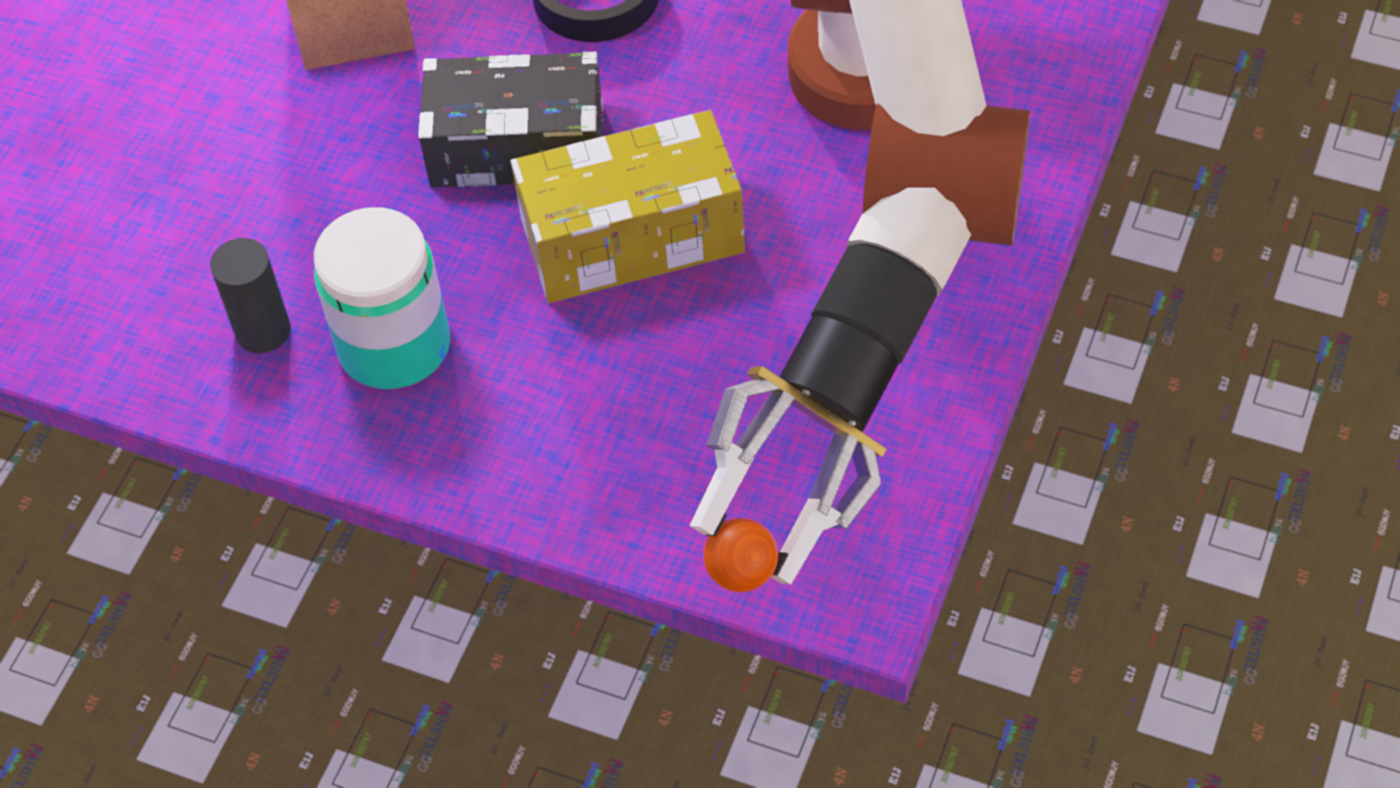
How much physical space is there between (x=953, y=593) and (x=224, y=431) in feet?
3.30

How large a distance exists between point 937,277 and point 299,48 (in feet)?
1.86

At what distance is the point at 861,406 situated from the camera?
4.559 feet

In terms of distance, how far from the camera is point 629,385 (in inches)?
62.79

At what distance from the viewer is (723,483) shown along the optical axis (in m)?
1.38

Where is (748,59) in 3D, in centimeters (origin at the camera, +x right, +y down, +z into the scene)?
(3.5, -24.1, 174.6)

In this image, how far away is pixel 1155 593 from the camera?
2.40 m

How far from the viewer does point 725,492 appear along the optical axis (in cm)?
137.6

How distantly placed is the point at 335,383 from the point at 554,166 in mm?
205

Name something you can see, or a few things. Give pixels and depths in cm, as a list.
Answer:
- box [504, 113]: 165.5 cm
- ball [740, 555]: 136.5 cm

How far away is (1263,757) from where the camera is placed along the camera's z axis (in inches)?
90.28

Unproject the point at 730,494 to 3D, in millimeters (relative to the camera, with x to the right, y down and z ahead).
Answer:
(17, 57, 1377)

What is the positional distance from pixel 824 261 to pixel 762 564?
33.5 cm

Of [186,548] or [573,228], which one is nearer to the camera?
[573,228]

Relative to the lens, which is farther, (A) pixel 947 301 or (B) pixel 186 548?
(B) pixel 186 548

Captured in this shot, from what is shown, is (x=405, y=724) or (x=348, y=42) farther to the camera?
(x=405, y=724)

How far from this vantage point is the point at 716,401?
1.58 meters

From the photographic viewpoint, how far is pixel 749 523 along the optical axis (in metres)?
1.38
